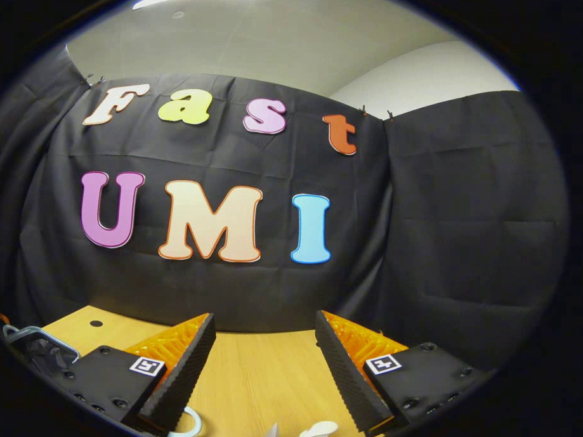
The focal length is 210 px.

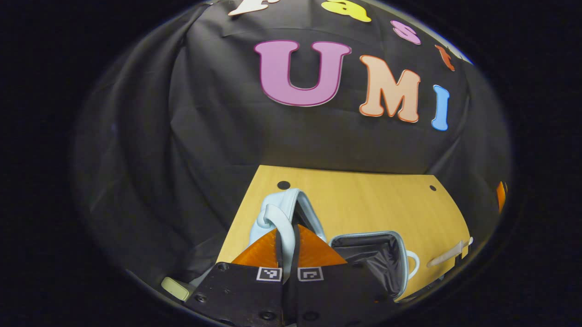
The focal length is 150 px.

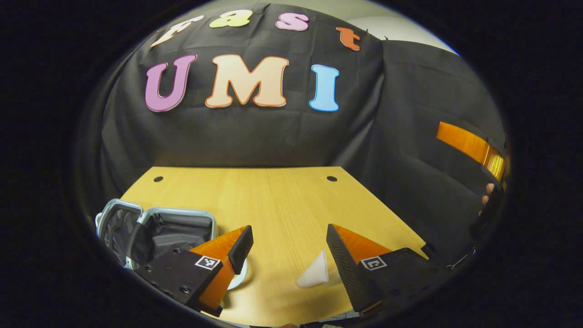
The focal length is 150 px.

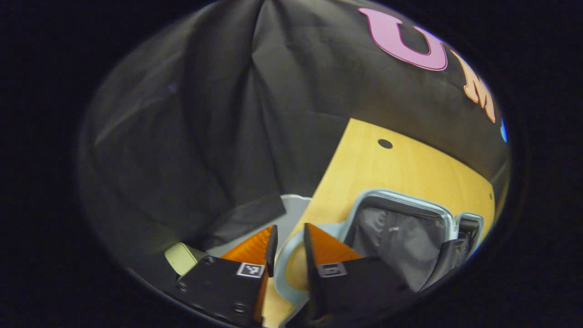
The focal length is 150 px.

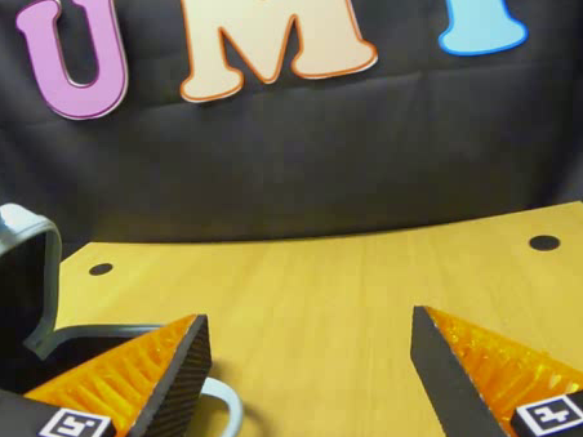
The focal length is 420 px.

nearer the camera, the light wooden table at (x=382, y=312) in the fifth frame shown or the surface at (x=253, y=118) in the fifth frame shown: The light wooden table at (x=382, y=312) in the fifth frame shown.
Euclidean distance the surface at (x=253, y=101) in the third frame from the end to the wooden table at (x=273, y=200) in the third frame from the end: 461 mm.
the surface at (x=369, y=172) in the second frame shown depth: 669 mm.
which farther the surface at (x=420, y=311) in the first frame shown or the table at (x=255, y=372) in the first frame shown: The surface at (x=420, y=311) in the first frame shown.
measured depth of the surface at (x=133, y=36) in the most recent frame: 681 mm.
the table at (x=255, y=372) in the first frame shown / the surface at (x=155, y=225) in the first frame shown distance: 631 mm.
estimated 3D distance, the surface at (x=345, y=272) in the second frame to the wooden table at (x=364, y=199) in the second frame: 540 mm.
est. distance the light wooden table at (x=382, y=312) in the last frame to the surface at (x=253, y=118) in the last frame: 449 mm.
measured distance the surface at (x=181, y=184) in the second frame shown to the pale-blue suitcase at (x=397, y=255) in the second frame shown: 919 mm.
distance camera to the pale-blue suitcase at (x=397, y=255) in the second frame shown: 250 mm.
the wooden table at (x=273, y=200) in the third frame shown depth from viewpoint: 476 mm.
